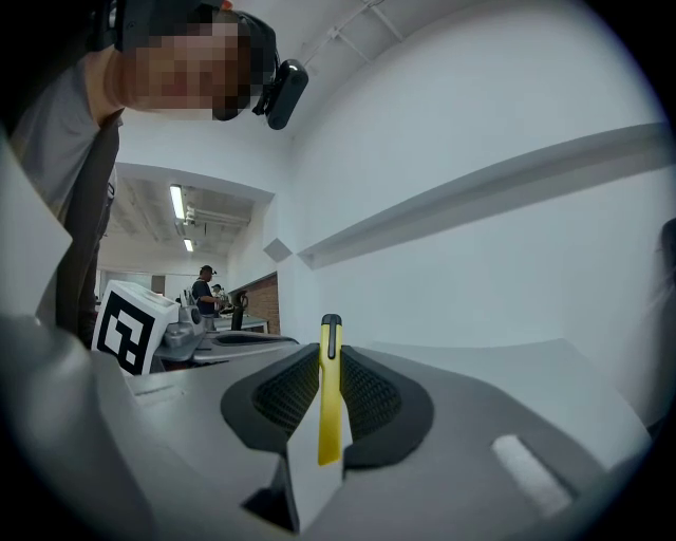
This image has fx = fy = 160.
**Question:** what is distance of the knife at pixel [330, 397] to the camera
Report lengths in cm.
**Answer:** 9.0 cm

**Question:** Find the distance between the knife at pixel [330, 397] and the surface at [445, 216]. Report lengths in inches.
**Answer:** 36.2 in

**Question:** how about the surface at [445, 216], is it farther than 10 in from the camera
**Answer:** Yes

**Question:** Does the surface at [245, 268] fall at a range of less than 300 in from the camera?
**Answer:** Yes

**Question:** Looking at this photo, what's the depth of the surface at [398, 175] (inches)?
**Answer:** 29.8 in

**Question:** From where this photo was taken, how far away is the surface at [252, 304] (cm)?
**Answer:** 328.4 cm

